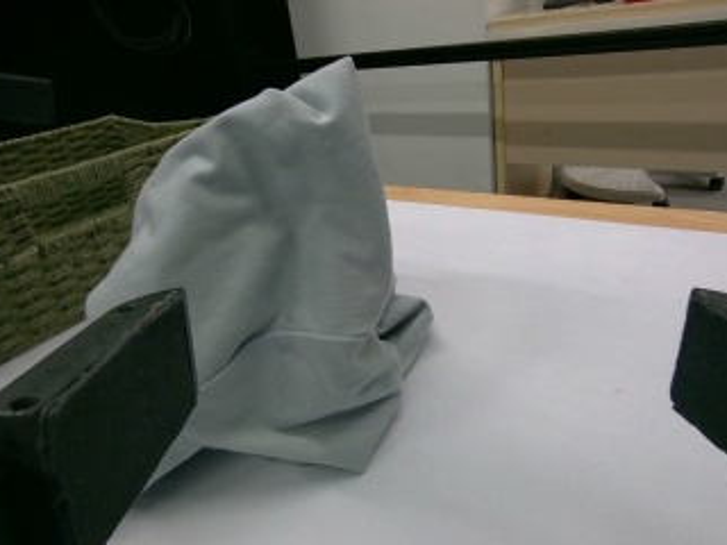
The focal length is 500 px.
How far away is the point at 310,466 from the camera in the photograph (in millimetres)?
248

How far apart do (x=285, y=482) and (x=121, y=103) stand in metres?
1.516

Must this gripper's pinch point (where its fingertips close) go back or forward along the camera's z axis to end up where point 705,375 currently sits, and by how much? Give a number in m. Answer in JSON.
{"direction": "back", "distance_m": 0.031}

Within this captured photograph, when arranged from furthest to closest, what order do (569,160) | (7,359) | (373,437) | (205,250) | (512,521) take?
(569,160) → (7,359) → (373,437) → (205,250) → (512,521)

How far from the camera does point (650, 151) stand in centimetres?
131.8

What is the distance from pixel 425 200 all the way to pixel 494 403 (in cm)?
37.1

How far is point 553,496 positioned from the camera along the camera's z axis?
0.689ft

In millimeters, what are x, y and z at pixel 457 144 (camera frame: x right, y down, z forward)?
(315, -426, 1625)

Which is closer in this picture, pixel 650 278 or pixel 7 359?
pixel 650 278

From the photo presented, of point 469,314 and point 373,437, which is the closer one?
point 373,437

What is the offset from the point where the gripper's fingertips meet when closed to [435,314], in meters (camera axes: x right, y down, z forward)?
(0.037, 0.023, 0.237)

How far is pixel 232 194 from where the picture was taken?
22.8cm

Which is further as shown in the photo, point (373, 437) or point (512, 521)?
point (373, 437)

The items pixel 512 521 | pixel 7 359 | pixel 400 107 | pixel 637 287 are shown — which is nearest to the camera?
pixel 512 521

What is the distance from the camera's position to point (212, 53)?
1.586 metres

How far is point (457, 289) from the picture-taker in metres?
0.372

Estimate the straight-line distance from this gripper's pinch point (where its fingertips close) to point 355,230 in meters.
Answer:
0.133

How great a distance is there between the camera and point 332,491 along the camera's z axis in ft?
0.761

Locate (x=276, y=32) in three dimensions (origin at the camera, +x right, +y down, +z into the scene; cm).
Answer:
(-26.5, -73.5, 152.1)

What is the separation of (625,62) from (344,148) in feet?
4.380

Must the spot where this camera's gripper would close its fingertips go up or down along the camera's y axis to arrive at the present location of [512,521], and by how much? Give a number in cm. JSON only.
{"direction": "down", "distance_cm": 9.8}

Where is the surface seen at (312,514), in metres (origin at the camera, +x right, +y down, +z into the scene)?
(-0.023, 0.109, 0.223)

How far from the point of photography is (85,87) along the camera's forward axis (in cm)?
138.3

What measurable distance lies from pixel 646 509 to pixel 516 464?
0.055 meters

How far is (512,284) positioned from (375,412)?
0.158 metres

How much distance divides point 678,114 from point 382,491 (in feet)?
4.530

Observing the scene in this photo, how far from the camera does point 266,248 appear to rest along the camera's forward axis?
9.32 inches
